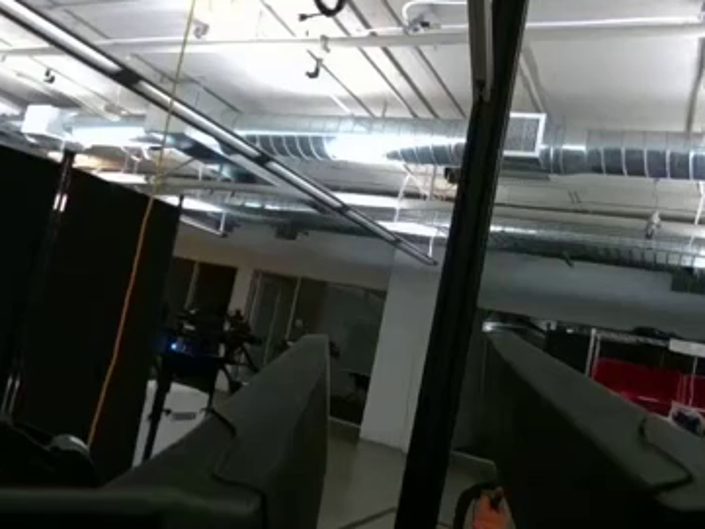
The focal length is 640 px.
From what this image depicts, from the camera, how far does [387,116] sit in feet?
14.830

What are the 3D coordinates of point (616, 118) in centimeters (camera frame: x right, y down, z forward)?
(167.0, -92.9, 400.4)

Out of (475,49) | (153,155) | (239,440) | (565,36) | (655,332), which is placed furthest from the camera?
(153,155)

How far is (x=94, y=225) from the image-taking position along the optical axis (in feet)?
7.049

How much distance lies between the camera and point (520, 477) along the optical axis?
8.9cm

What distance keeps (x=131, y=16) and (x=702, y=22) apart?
10.216 feet

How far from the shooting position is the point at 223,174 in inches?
209.36

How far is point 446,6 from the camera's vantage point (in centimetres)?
325.7

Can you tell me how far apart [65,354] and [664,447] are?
7.376 feet

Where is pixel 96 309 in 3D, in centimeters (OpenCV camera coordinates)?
(-87.8, 15.4, 215.3)

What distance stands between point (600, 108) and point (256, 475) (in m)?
4.302

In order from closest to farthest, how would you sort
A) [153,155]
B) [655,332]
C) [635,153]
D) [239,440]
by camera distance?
[239,440] < [635,153] < [655,332] < [153,155]

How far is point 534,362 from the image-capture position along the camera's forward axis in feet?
0.303

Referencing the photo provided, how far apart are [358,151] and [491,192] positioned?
3774 millimetres

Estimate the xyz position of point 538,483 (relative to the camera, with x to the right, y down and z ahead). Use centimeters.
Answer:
(2.4, 2.9, 8.3)

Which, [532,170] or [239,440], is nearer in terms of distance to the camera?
[239,440]

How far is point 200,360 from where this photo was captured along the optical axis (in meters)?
4.007

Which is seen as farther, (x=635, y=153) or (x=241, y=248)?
(x=241, y=248)

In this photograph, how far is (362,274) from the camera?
18.830 ft

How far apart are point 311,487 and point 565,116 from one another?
4395mm

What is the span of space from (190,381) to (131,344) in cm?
177.7

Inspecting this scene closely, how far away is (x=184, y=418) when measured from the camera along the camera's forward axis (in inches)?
147.01

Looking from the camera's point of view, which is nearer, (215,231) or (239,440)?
(239,440)
